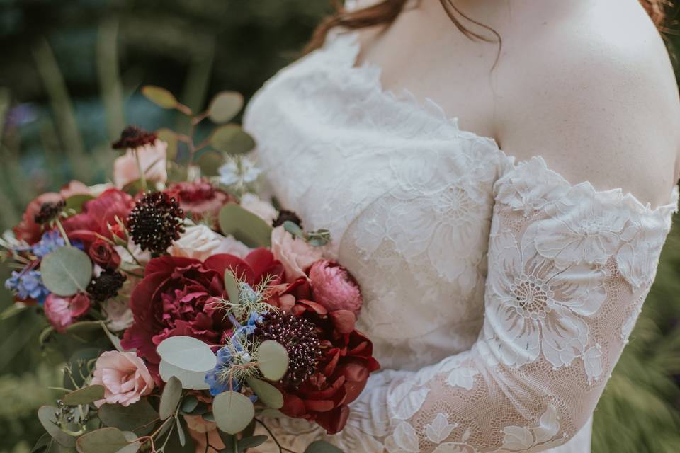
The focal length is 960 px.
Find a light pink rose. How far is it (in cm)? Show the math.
Position in the image: (205, 244)
Edges: (173, 243), (249, 249)
Size in pixels = √((249 − 173)² + (249 − 243)²) = 76 px
Actual size ≈ 6.0 cm
Distance = focal length × actual size ÷ size in pixels = 960 × 6.0 ÷ 76 = 75.8 cm
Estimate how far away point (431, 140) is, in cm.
75.7
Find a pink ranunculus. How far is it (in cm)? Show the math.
Position in the image: (122, 378)
Edges: (95, 366), (151, 391)
Size in pixels = √((151 − 95)² + (391 − 366)²) = 61 px
Actual size ≈ 4.4 cm
Distance = focal length × actual size ÷ size in pixels = 960 × 4.4 ÷ 61 = 69.2 cm
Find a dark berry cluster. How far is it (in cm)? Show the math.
Position in the image: (292, 343)
Edges: (273, 311), (311, 374)
Size in pixels = √((311 − 273)² + (374 − 311)²) = 74 px
Actual size ≈ 5.0 cm
Distance = focal length × actual size ÷ size in pixels = 960 × 5.0 ÷ 74 = 64.9 cm
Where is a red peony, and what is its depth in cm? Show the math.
Position in the image: (188, 299)
Edges: (122, 342), (269, 251)
Size in pixels = √((269 − 122)² + (342 − 251)²) = 173 px
Actual size ≈ 12.7 cm
Distance = focal length × actual size ÷ size in pixels = 960 × 12.7 ÷ 173 = 70.5 cm
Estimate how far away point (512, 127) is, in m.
0.713
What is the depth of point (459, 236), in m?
0.741
